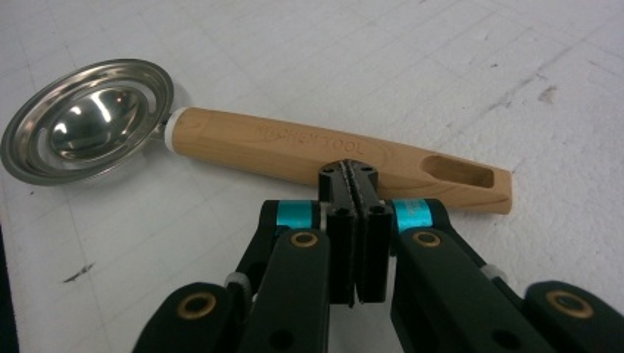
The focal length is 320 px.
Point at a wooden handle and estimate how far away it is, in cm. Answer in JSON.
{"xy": [283, 150], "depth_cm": 11.0}
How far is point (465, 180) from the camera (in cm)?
9.4
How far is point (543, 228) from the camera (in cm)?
10.0
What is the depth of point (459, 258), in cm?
6.1
